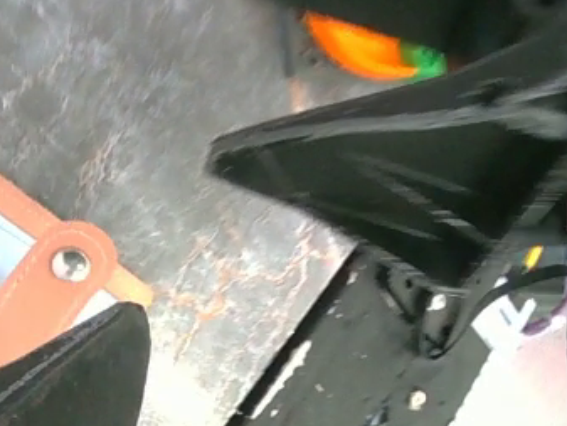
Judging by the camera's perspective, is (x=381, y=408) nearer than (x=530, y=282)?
Yes

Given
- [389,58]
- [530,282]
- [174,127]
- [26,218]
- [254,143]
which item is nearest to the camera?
[254,143]

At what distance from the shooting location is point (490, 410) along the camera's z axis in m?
0.433

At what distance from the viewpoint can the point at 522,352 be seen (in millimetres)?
453

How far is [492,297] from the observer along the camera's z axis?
1.424ft

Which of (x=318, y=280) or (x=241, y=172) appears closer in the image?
(x=241, y=172)

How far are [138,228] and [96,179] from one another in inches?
1.04

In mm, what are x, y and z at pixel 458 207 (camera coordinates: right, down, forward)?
(47, -1, 192)

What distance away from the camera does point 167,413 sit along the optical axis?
31.7cm

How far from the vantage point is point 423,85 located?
0.177 meters

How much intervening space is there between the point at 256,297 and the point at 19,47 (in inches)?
5.72

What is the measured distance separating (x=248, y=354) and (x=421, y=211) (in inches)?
6.60

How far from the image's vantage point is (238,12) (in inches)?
13.65

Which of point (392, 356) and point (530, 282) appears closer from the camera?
point (392, 356)

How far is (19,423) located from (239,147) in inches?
4.22

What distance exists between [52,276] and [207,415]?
0.148 metres

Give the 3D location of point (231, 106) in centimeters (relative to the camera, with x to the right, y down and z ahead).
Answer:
(-2.3, -4.9, 34.2)

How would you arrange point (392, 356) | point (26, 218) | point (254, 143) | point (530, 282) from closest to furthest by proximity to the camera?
point (254, 143)
point (26, 218)
point (392, 356)
point (530, 282)

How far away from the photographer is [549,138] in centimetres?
16.6

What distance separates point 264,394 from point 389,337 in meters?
0.081

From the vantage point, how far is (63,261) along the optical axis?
20.5cm

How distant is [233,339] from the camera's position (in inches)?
13.25

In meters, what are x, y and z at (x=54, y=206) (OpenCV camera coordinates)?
(-0.088, -0.002, 0.295)
